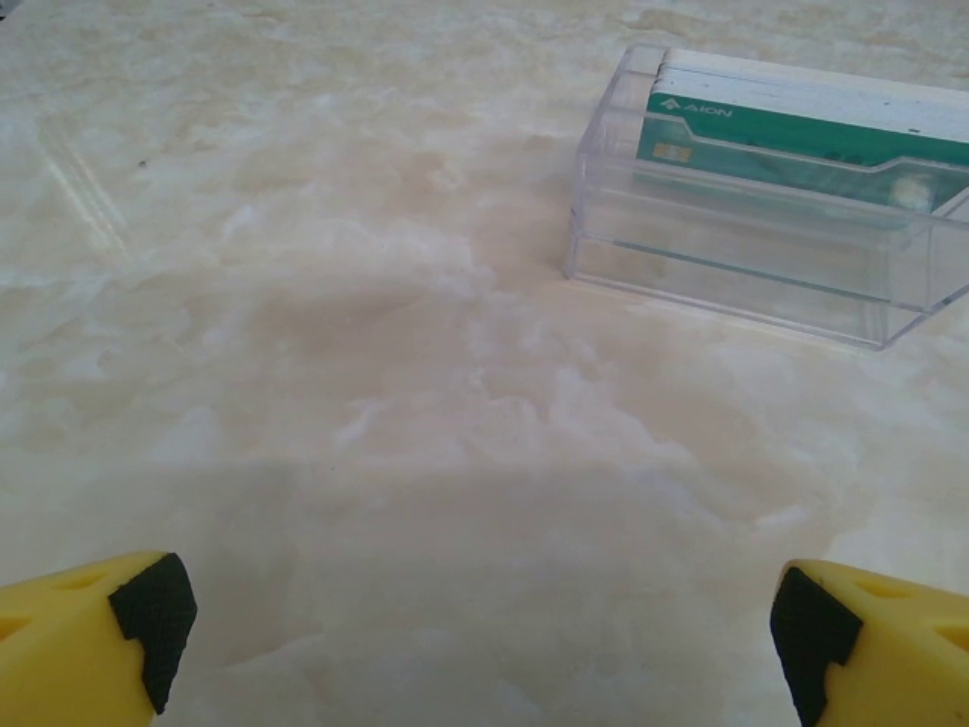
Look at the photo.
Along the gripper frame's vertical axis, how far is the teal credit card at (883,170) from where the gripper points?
5.1 cm up.
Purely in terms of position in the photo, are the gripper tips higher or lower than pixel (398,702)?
Higher.
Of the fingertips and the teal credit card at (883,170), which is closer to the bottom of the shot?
The fingertips.
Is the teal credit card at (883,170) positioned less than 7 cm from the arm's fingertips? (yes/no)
No.
